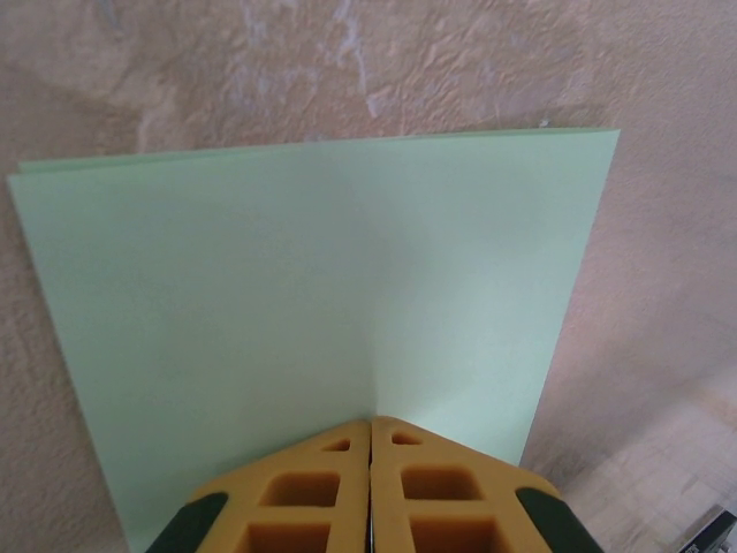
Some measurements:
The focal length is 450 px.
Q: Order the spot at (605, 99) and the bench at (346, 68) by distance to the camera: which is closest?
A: The bench at (346, 68)
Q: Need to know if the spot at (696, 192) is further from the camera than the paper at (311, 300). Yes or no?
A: Yes
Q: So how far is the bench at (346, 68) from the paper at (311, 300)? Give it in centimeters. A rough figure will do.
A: 3 cm
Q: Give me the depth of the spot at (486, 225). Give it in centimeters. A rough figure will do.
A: 8 cm
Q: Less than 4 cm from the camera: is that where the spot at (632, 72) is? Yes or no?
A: No
